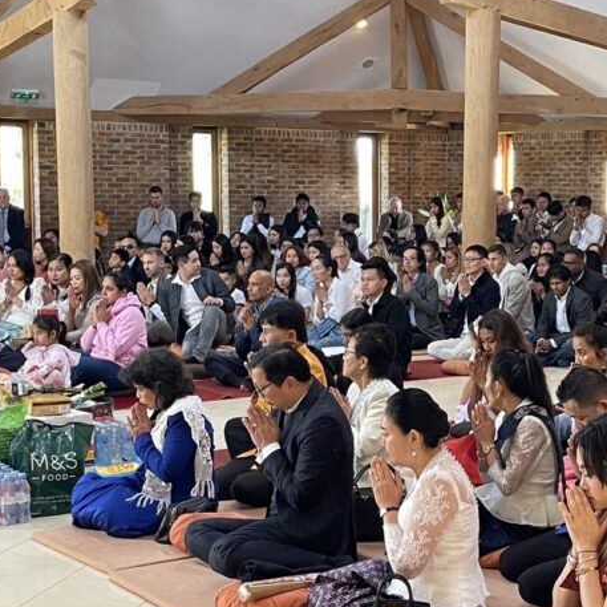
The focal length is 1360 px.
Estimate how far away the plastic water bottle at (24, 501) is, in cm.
644.9
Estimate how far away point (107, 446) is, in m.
7.180
